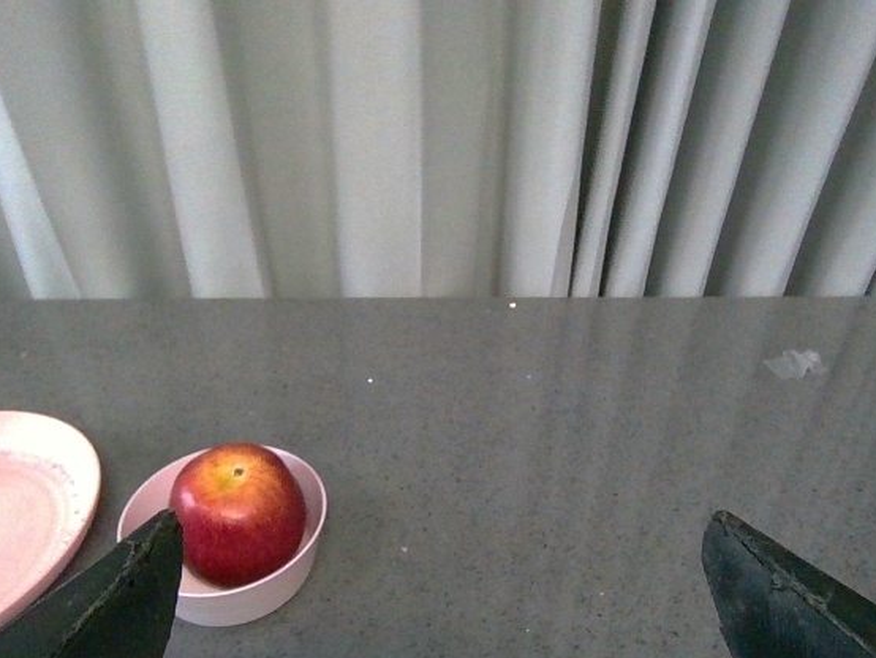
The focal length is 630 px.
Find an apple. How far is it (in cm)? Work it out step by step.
Location: (237, 502)
Edge pixels: (221, 447), (258, 577)
Apparent span = sqrt((258 - 221)^2 + (577 - 447)^2) = 135 px
Real span: about 7.7 cm
Depth = focal length * real span / apparent span = 630 * 7.7 / 135 = 35.9 cm
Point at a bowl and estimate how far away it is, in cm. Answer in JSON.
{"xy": [209, 605], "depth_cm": 33.9}
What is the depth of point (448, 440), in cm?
49.3
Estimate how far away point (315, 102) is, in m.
0.610
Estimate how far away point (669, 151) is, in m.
0.588
